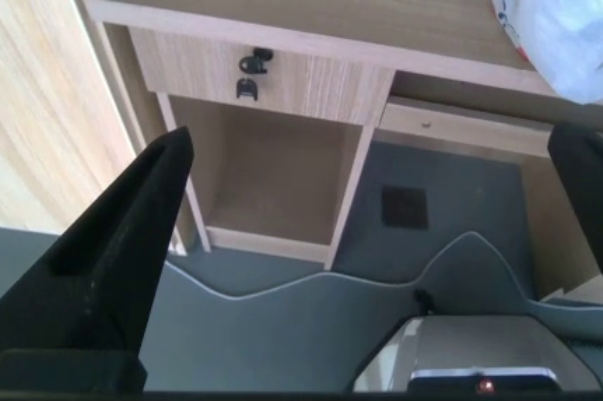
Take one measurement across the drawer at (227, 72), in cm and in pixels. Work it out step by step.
Real size ≈ 28.5 cm
Edges: (140, 59), (386, 98)
Size in pixels = √((386 - 140)² + (98 - 59)²) = 249 px
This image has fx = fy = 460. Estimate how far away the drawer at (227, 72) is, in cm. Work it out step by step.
Depth = focal length · real size / size in pixels = 460 · 28.5 / 249 = 52.7 cm
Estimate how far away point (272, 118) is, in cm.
111.1
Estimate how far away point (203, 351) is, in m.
0.930
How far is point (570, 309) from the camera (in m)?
1.037
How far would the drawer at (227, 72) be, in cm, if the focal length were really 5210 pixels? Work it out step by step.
Depth = focal length · real size / size in pixels = 5210 · 28.5 / 249 = 596.3 cm
